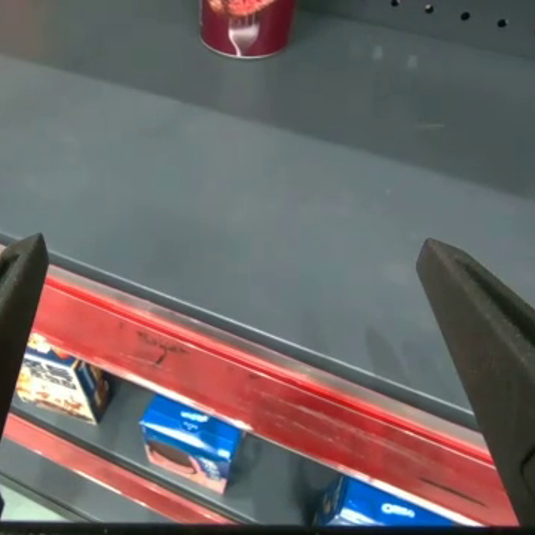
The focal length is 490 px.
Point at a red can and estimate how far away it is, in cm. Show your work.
Position in the image: (244, 24)
Opposite edges: (201, 28), (289, 28)
Apparent span = 289 − 201 = 88 px
Physical span ≈ 6.3 cm
Distance from the camera = focal length × physical span / apparent span = 490 × 6.3 / 88 = 35.1 cm
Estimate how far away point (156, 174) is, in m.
0.284
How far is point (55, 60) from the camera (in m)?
0.336
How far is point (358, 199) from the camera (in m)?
0.281
